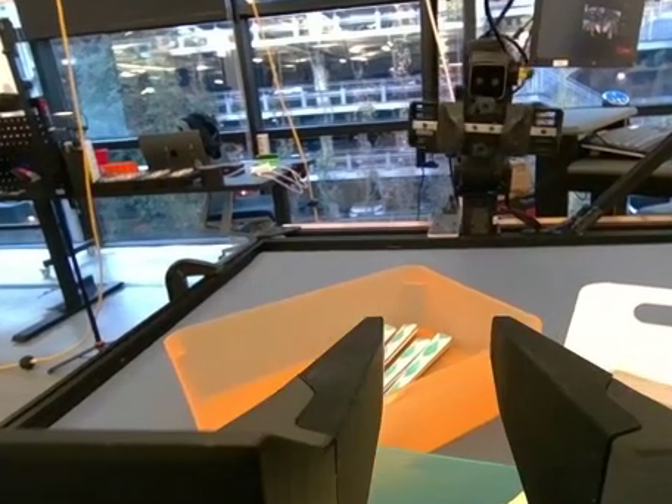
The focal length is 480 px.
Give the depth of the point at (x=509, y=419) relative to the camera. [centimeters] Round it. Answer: Approximately 9 centimeters
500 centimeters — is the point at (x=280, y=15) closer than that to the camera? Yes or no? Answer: Yes
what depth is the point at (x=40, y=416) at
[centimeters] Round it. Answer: Approximately 42 centimeters
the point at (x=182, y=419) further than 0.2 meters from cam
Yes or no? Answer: Yes
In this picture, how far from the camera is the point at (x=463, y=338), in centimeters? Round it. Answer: Approximately 45 centimeters
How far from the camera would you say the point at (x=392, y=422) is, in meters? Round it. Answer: Approximately 0.30 meters
